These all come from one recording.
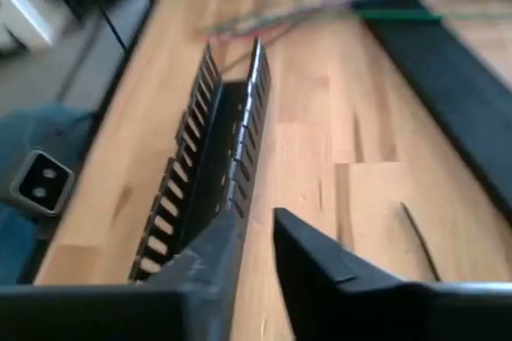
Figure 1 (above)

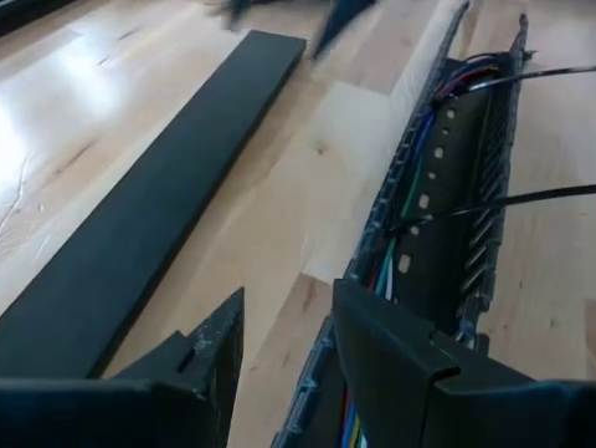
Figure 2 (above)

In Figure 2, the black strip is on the left.
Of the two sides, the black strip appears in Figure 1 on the right.
